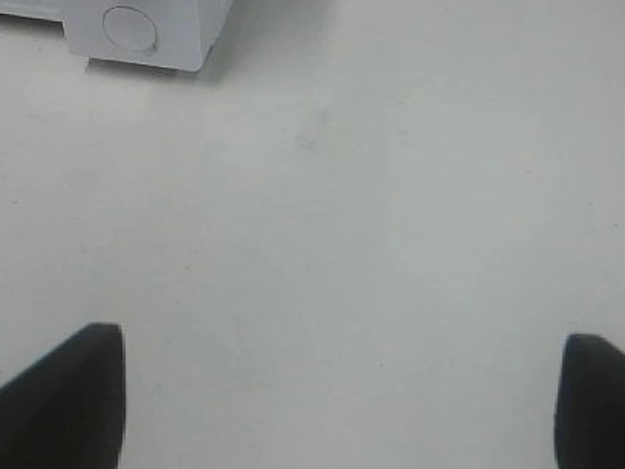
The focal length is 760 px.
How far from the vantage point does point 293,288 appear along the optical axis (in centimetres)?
43.3

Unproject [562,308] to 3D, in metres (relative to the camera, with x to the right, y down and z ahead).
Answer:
(0.141, 0.042, 0.430)

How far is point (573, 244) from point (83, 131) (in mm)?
320

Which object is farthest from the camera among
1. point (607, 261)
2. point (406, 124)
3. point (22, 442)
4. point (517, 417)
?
point (406, 124)

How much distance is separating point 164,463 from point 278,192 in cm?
17.7

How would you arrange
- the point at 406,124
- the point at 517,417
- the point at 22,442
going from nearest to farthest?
the point at 22,442 → the point at 517,417 → the point at 406,124

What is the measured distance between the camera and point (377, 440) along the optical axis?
379 millimetres

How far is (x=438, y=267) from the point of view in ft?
1.460

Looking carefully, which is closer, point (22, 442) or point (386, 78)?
point (22, 442)

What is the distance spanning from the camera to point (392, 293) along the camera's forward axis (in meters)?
0.432

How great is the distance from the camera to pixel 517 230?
0.464 metres

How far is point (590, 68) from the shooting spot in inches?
22.37

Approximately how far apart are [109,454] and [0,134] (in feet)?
1.425

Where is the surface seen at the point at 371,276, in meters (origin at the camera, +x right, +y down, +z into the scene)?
(0.034, 0.024, 0.439)

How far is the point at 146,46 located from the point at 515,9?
0.299 meters

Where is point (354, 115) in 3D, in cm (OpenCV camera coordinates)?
(2.9, -8.2, 52.4)

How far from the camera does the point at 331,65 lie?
1.832ft

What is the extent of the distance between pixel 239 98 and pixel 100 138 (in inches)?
3.80

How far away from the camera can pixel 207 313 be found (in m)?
0.422

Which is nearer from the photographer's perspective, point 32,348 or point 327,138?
point 32,348

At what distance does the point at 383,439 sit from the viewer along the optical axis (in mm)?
379

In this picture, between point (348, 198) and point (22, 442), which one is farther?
point (348, 198)

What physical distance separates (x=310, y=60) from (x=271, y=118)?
0.069 metres
